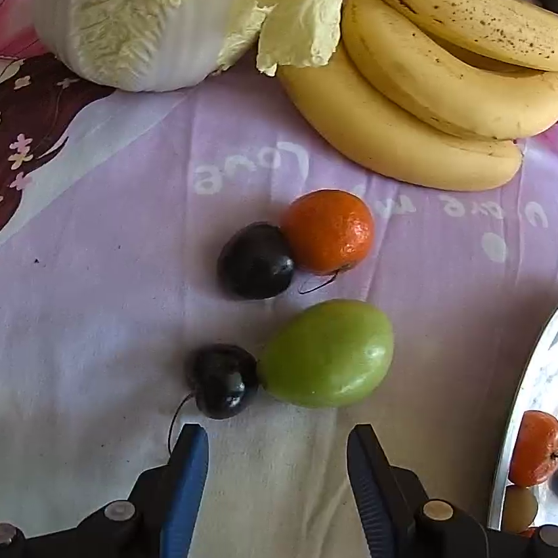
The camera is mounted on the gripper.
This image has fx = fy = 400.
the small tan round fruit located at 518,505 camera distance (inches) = 6.1
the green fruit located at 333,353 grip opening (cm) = 4.9
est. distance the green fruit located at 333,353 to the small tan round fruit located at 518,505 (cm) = 12.5
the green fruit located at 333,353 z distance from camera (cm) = 13.6
